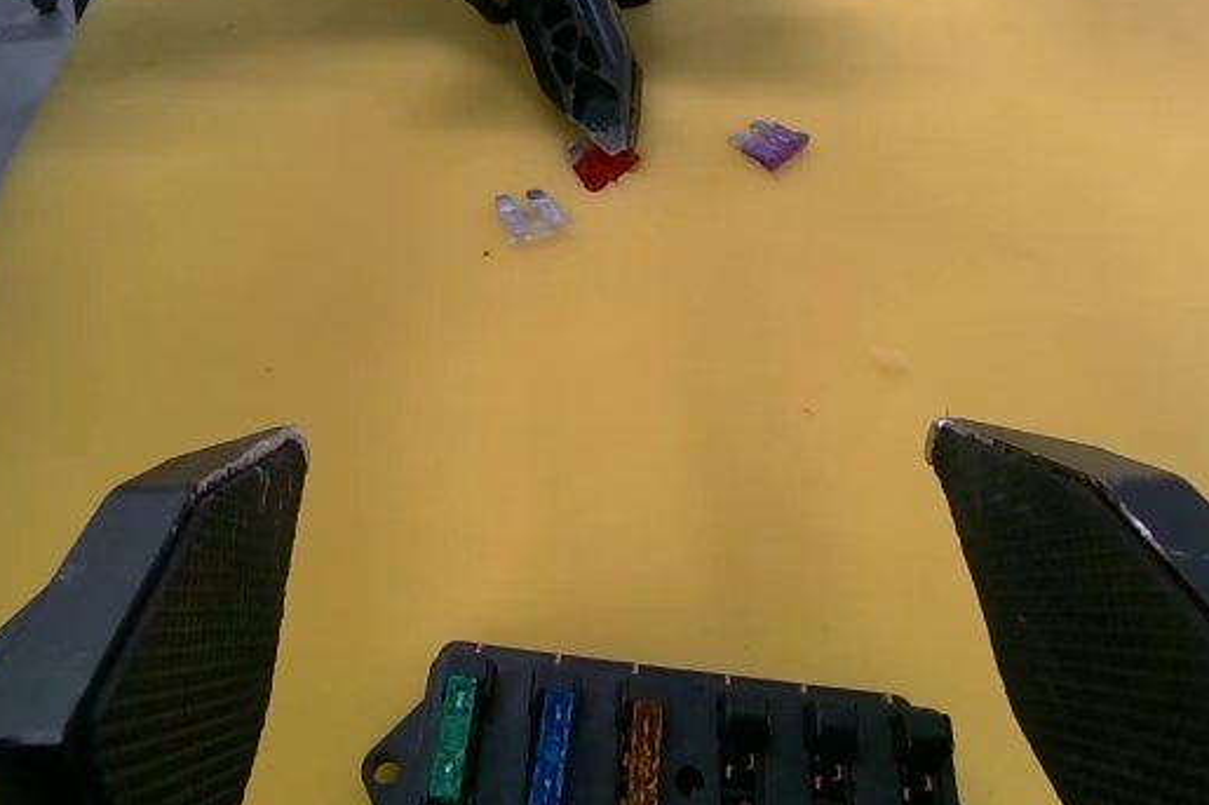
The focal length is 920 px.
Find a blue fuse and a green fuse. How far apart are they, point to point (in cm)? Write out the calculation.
Blue fuse: at (550, 759), depth ≈ 15.0 cm
Green fuse: at (447, 787), depth ≈ 14.6 cm
Difference across the image ≈ 1.7 cm
Depth difference = 15.0 − 14.6 = 0.4 cm
Straight-line distance = √(difference across the image² + depth difference²) = √(1.7² + 0.4²) = 1.7 cm
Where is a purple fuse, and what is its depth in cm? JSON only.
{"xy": [768, 144], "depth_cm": 28.6}
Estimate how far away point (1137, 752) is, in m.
0.070
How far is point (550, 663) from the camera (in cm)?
16.8
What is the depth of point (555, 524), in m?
0.203
